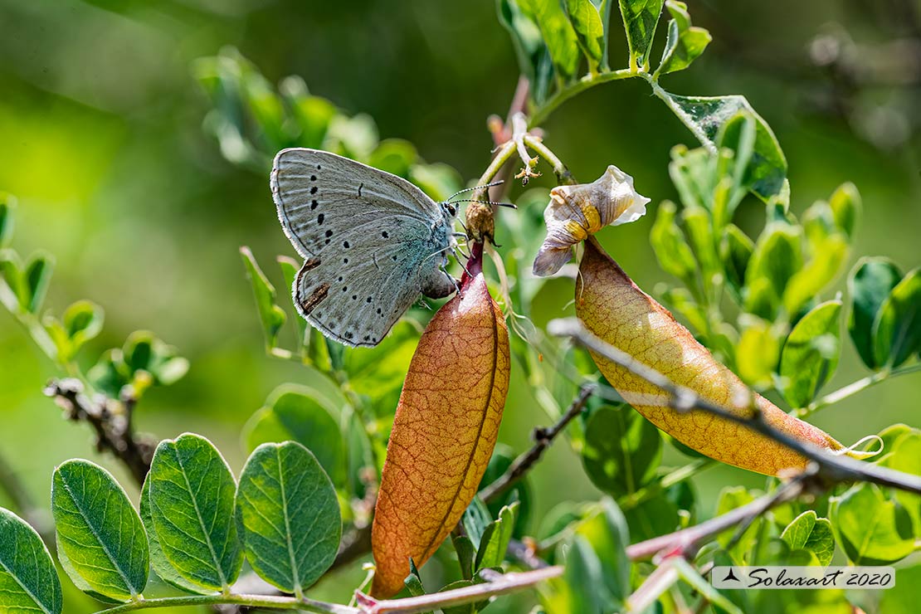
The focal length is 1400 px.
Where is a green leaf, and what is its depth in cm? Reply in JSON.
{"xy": [194, 511], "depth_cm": 16.1}
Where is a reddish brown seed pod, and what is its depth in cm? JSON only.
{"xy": [441, 429], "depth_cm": 15.7}
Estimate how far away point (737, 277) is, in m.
0.192
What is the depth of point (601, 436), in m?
0.189
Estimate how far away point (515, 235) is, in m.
0.218
